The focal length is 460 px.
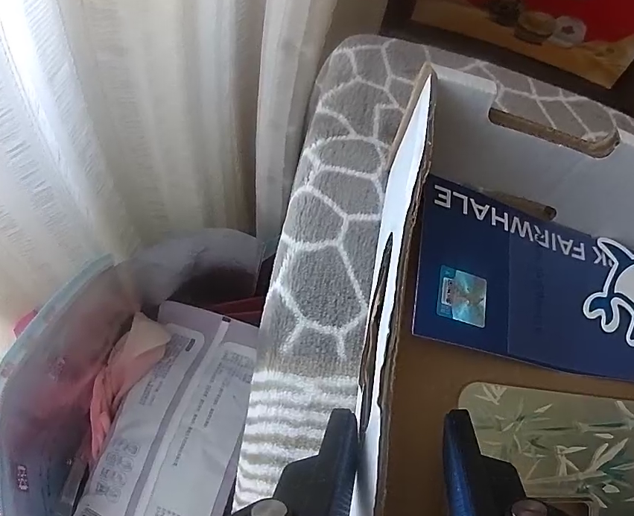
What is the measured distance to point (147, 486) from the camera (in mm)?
367

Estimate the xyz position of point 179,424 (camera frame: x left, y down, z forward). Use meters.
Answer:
(0.135, 0.153, 0.405)

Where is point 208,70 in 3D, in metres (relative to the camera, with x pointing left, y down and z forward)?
(0.076, -0.126, 0.287)

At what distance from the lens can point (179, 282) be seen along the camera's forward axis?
1.524 feet

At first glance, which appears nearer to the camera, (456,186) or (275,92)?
(456,186)

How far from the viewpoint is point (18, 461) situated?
0.994 feet

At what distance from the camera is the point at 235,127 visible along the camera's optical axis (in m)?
0.349

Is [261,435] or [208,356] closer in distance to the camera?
[261,435]

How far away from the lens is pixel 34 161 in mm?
218

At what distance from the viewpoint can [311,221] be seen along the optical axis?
0.188 metres

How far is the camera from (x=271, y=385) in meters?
0.158

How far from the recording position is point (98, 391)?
0.426 metres

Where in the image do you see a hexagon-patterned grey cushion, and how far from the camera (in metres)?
[322, 245], 0.183 metres

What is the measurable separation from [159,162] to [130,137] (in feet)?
0.125

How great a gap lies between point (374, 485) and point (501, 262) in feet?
0.374

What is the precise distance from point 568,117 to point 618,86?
498 millimetres

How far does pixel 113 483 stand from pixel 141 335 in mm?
151

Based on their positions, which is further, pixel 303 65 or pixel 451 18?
pixel 451 18
